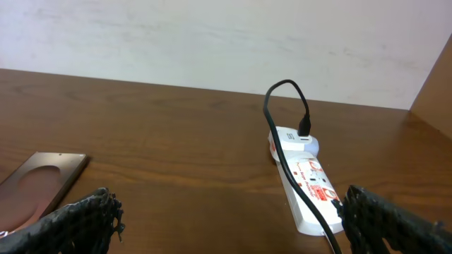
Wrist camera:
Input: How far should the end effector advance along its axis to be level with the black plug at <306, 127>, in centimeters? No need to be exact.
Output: 24 centimeters
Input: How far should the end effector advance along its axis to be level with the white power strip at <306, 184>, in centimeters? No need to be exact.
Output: 17 centimeters
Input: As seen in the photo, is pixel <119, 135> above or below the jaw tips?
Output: above
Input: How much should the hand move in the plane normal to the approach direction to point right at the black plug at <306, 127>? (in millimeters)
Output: right by 121 millimeters and down by 73 millimeters
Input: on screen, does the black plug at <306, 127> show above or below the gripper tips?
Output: above
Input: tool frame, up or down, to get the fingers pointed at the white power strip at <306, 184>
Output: down
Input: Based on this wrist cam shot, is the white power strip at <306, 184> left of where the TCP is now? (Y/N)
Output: N
